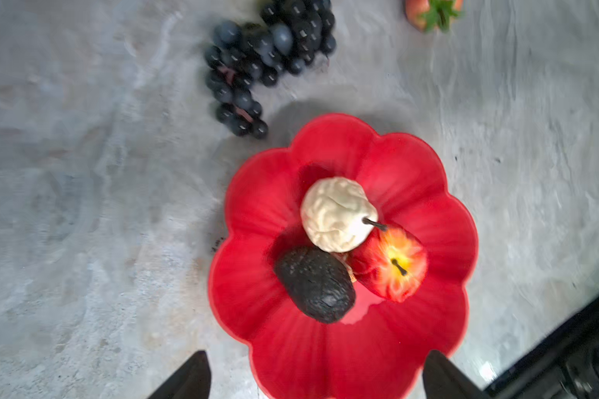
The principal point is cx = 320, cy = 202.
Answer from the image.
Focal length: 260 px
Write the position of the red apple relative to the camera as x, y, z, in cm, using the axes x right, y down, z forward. 6.3, 4.0, 22.6
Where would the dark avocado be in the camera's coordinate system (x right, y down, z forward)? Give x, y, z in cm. -0.4, 5.4, 23.0
